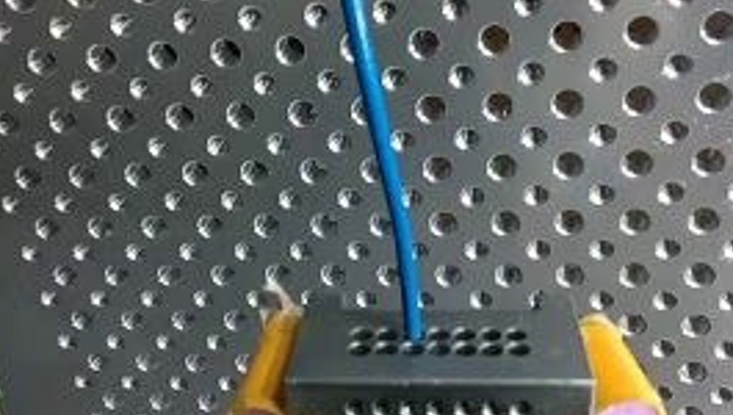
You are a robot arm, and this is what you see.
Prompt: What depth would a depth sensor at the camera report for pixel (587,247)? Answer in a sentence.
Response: The photo places pixel (587,247) at a depth of 26.1 centimetres.

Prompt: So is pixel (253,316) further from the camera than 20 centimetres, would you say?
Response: Yes.

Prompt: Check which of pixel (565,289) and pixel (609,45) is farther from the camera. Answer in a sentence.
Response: From the camera's viewpoint, the farther of pixel (565,289) and pixel (609,45) is pixel (565,289).

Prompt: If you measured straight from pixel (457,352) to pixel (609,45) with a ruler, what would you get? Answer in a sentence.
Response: As the crow flies, pixel (457,352) to pixel (609,45) is 14.7 centimetres.

